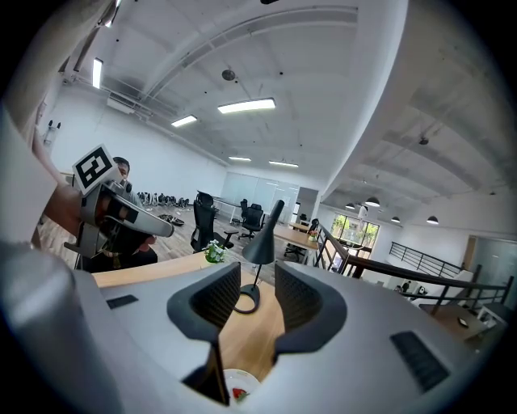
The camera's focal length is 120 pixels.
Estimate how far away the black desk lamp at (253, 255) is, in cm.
45.5
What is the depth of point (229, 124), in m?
3.88
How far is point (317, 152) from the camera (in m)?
4.01
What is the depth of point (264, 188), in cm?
571.2
